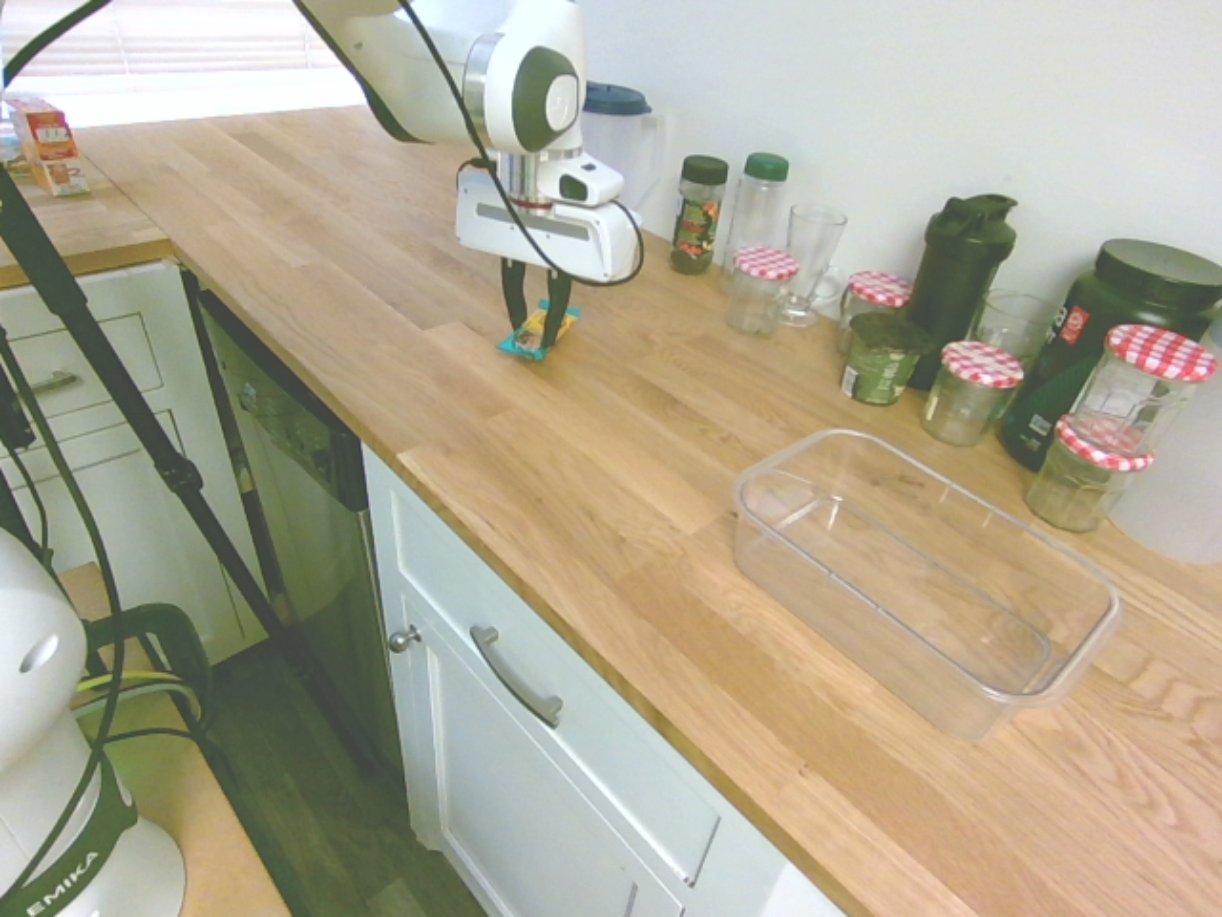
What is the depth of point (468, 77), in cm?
62.2
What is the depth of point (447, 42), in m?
0.629
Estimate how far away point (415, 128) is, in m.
0.668
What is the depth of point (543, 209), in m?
0.771
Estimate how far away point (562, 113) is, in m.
0.663
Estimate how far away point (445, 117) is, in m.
0.646
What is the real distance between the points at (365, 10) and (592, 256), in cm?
33.7
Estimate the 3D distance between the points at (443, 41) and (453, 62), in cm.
2.4
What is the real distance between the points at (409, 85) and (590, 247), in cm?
22.5
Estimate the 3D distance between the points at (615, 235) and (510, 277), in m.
0.144
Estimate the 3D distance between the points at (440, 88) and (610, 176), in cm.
19.2
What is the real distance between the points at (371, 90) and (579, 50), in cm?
19.6
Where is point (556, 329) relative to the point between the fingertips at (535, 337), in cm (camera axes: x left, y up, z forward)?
-2.6, 0.6, -1.8
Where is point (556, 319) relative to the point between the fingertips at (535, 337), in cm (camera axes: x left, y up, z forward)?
-2.7, 1.4, -3.1
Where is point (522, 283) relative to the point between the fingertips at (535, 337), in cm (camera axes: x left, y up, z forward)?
1.2, 5.6, -3.0
